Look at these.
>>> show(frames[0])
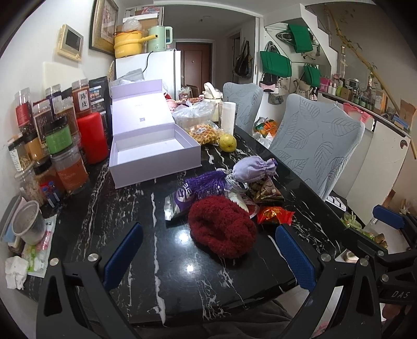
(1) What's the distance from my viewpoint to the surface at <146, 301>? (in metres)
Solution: I'd say 0.145 metres.
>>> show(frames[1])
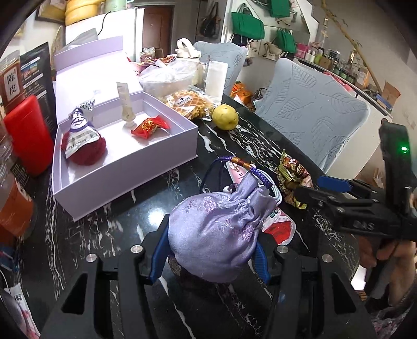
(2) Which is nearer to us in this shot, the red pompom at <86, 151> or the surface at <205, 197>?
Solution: The surface at <205, 197> sits closer.
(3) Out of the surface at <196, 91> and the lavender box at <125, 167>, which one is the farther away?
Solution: I'd go with the surface at <196, 91>.
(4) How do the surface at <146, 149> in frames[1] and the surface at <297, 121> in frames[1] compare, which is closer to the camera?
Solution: Pretty sure it's the surface at <146, 149> in frames[1].
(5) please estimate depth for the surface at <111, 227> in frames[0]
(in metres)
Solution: Close to 0.239 metres.
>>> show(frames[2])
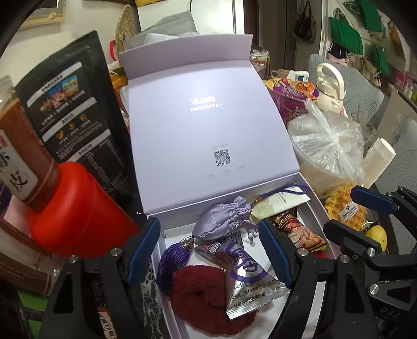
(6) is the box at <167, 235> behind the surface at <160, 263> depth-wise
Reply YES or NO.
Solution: YES
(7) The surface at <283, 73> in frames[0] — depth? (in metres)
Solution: 1.566 metres.
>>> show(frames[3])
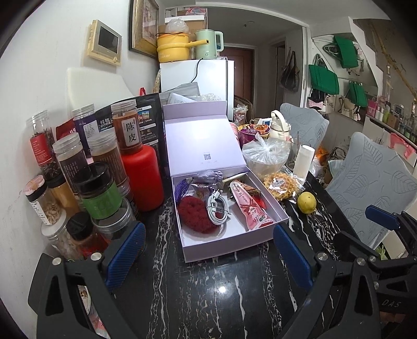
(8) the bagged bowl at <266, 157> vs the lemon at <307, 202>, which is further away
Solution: The bagged bowl is deeper.
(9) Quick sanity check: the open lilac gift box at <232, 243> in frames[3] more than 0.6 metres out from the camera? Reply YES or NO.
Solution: NO
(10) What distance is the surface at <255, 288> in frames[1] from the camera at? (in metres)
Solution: 0.139 metres, roughly.
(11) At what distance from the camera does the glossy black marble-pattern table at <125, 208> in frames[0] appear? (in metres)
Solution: About 0.280 metres from the camera.
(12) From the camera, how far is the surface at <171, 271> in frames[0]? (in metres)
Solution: 0.187 metres from the camera.
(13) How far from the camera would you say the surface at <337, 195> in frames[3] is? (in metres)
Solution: Somewhere near 0.549 metres.
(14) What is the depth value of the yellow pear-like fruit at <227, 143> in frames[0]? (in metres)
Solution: The yellow pear-like fruit at <227, 143> in frames[0] sits about 0.446 metres away.
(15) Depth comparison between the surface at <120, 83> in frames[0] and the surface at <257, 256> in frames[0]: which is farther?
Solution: The surface at <120, 83> in frames[0] is the more distant one.
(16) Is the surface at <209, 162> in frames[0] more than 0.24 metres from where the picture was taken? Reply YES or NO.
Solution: YES
